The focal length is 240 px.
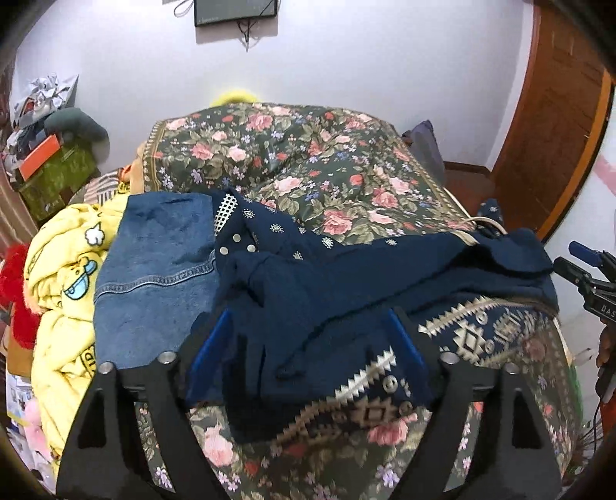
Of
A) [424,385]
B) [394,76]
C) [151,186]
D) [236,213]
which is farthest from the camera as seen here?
[394,76]

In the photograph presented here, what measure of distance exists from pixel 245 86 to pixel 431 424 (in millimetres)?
1362

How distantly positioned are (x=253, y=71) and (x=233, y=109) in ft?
2.435

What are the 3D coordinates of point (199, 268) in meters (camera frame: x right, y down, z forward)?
(-0.113, 0.021, 0.227)

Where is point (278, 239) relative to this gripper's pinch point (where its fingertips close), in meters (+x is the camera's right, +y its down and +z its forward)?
(-0.024, -0.042, 0.059)

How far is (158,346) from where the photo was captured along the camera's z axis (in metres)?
0.168

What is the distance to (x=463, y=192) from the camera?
1421 mm

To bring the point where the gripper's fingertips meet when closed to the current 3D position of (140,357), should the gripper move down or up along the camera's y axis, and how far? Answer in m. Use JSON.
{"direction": "down", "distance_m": 0.065}

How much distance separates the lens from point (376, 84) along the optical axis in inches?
42.85

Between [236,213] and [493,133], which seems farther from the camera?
[493,133]

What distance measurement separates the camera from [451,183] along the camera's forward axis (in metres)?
1.478

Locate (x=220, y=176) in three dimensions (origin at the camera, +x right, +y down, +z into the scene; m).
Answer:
(-0.168, -0.137, 0.416)

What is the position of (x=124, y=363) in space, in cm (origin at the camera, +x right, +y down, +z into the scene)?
(-17.1, 10.8, 14.9)

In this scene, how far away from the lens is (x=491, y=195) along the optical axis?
146.9cm

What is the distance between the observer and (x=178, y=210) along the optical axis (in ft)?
0.835

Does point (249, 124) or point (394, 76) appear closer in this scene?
point (249, 124)

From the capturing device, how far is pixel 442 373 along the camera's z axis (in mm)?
61

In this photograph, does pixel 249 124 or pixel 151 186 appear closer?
pixel 151 186

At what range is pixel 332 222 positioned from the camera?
1.111 ft

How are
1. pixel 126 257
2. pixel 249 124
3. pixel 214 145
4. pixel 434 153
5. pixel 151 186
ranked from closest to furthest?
1. pixel 126 257
2. pixel 151 186
3. pixel 214 145
4. pixel 249 124
5. pixel 434 153

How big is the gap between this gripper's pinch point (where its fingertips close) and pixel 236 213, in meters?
0.105

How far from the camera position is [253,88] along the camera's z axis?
1.020 meters

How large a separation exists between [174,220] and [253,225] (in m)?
0.133

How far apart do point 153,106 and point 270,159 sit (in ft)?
3.560

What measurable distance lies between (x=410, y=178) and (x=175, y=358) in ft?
1.872

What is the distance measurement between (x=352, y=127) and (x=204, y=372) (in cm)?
61.0

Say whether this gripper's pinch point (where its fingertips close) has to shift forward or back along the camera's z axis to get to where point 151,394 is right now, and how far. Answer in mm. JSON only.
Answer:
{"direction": "back", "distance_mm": 82}
